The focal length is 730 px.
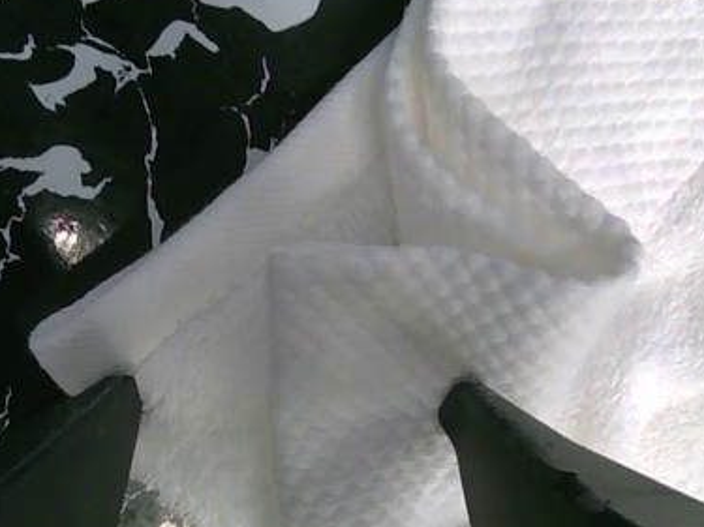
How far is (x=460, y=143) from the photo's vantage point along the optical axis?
14.4cm

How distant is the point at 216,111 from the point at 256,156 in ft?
0.042

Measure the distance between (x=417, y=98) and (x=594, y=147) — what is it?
4.0cm

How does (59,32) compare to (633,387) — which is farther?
(633,387)

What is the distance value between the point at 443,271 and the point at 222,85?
57 mm

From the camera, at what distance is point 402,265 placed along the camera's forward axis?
139 millimetres

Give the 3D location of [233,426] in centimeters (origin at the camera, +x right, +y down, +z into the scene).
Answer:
(-2.4, 3.3, 14.4)

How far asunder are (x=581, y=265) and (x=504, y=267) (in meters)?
0.016

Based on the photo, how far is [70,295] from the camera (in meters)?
0.139

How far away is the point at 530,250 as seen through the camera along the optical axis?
0.474 feet

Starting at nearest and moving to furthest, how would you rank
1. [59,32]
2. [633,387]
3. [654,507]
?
[654,507]
[59,32]
[633,387]

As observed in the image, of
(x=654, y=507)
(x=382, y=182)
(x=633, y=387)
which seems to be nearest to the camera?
(x=654, y=507)

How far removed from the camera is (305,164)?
14.9 centimetres

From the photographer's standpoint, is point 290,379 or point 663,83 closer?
point 290,379

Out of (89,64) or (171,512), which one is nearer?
(89,64)

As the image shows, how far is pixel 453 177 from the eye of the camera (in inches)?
5.71

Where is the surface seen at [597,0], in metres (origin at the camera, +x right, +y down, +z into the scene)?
(0.050, -0.053, 0.157)

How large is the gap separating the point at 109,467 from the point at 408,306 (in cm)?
6.5

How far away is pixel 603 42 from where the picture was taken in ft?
0.516

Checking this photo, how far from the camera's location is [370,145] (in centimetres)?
15.0

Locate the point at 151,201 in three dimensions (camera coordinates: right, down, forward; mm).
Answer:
(-40, -12, 144)

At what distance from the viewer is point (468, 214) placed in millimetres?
144

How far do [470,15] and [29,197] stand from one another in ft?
0.298
